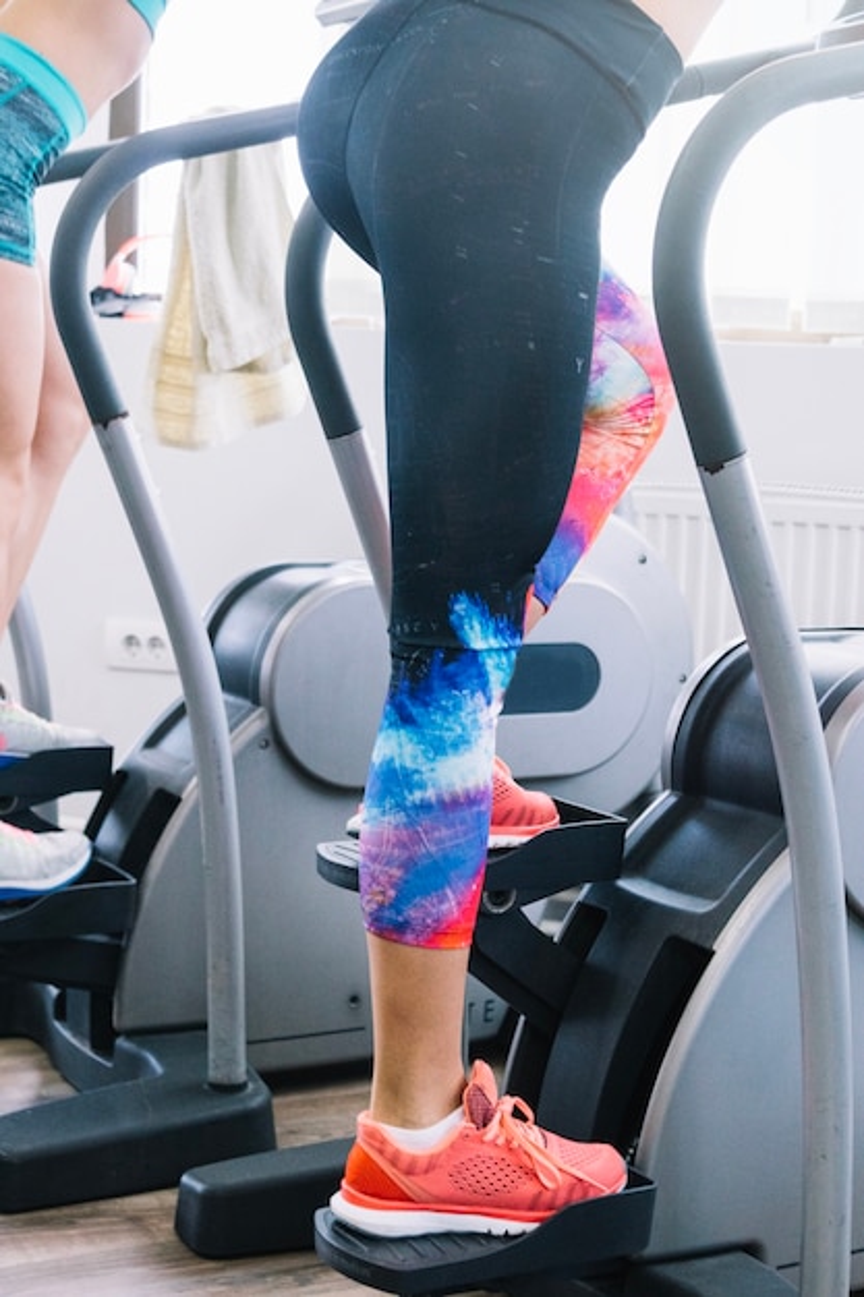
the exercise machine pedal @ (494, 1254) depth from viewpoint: 231.2 centimeters
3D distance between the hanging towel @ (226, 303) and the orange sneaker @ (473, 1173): 173.6 centimeters
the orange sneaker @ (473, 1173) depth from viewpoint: 230.5 centimeters
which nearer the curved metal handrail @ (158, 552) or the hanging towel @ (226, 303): the curved metal handrail
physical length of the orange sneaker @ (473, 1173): 24.3 centimeters
